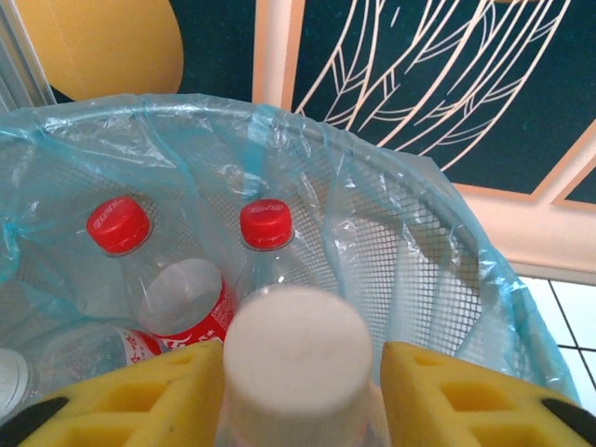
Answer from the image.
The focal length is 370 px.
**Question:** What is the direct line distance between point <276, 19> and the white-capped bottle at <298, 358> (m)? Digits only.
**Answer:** 0.32

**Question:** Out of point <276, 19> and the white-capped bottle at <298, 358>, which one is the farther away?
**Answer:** point <276, 19>

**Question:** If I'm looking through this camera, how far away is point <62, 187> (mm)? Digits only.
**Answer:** 187

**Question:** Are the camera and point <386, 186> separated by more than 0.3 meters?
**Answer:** no

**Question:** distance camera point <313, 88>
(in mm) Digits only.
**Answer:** 371

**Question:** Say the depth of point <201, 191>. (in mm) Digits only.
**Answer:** 225

